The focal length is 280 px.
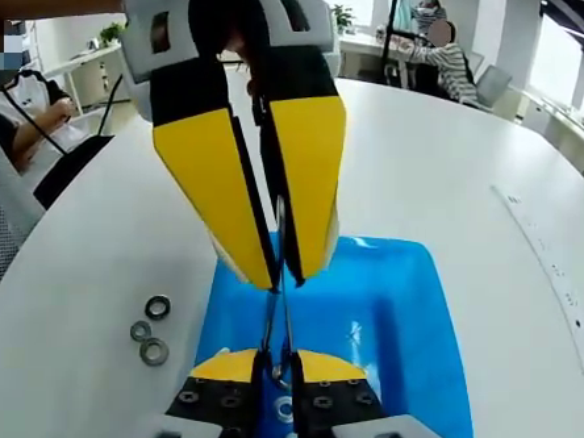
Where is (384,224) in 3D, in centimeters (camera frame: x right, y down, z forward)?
(8.6, 0.5, 25.0)

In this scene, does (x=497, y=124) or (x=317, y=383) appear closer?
(x=317, y=383)

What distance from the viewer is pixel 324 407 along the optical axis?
2.65 inches

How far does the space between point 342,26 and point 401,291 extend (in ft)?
10.48

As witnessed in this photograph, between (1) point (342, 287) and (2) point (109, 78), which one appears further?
(2) point (109, 78)

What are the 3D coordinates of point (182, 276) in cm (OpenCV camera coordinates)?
(-8.1, 4.2, 19.1)

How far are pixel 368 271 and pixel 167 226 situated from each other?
0.17m

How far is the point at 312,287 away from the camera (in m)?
0.18

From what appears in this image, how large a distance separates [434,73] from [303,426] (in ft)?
8.18

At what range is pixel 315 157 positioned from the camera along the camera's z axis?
0.07 meters

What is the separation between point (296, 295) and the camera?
0.18m

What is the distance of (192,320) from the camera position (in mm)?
166

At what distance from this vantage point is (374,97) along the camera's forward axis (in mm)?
556

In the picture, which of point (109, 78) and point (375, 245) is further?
point (109, 78)

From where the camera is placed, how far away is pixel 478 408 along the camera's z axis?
0.12m

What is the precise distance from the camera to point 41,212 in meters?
0.23

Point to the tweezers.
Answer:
(274, 299)

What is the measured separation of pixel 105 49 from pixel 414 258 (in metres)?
3.67
